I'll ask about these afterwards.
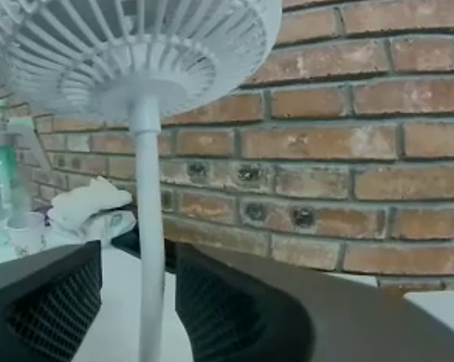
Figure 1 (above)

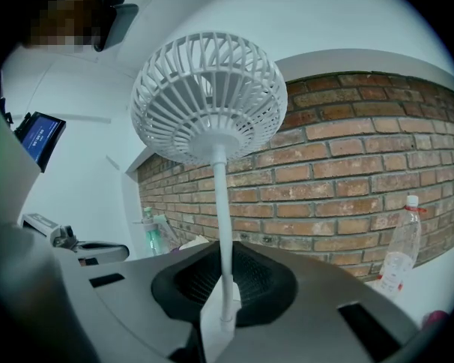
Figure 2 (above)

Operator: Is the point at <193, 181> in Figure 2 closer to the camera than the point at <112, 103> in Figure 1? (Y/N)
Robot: N
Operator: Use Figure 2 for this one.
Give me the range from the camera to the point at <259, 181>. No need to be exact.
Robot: 0.39 m
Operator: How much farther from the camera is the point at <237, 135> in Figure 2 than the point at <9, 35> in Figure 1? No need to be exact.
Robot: 0.05 m
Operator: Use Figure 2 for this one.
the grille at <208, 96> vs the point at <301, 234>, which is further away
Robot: the point at <301, 234>
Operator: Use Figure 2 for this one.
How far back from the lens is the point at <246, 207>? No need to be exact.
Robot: 0.42 m
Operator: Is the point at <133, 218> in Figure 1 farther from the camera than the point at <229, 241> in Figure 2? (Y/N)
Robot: Y
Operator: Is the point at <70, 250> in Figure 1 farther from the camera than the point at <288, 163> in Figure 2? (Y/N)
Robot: N
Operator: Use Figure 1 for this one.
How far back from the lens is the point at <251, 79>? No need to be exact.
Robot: 0.38 m
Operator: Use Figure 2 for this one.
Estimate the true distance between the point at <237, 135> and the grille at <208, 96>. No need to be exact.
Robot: 0.04 m
